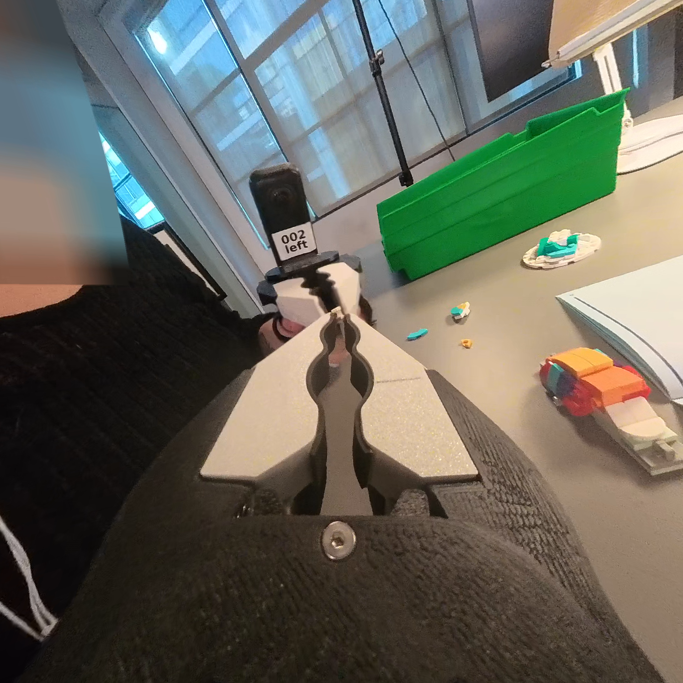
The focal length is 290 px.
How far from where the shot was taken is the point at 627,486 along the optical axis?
12.3cm

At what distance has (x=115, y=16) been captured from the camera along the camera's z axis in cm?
234.1

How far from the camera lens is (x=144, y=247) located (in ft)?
1.06

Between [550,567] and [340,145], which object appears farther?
[340,145]

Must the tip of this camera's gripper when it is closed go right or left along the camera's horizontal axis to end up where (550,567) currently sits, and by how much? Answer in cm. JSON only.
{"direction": "right", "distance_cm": 3.7}

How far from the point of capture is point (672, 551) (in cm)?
10.3

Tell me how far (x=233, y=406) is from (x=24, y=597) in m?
0.19

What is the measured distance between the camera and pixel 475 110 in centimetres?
229.0

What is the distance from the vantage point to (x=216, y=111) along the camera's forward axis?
2.71 m

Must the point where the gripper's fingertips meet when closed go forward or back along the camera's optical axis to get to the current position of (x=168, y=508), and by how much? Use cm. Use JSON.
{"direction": "back", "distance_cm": 9.5}

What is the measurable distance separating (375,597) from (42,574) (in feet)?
0.72

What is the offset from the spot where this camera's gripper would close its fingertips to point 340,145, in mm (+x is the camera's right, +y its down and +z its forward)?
(-5, -1786, 2480)

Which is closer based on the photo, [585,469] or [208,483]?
[208,483]

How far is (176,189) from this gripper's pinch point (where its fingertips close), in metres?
3.47

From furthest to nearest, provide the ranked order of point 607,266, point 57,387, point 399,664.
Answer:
point 607,266
point 57,387
point 399,664

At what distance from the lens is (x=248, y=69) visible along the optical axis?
8.160ft

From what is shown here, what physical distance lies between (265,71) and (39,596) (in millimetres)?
3412

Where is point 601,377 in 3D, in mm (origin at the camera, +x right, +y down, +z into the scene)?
(126, 18, 139)

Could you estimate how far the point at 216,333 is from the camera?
13.88 inches

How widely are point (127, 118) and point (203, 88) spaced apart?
719 mm

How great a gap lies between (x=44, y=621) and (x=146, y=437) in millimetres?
100

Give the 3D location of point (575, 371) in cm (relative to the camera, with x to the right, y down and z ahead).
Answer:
(12.0, 1.6, 14.6)

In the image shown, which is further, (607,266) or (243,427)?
(607,266)

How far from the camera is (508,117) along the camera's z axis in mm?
2246

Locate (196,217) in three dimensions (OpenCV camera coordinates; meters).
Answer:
(-1.494, -1.275, 2.947)

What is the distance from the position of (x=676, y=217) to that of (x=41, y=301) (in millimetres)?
523

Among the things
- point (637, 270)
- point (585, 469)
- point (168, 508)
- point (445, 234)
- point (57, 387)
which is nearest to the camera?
point (168, 508)
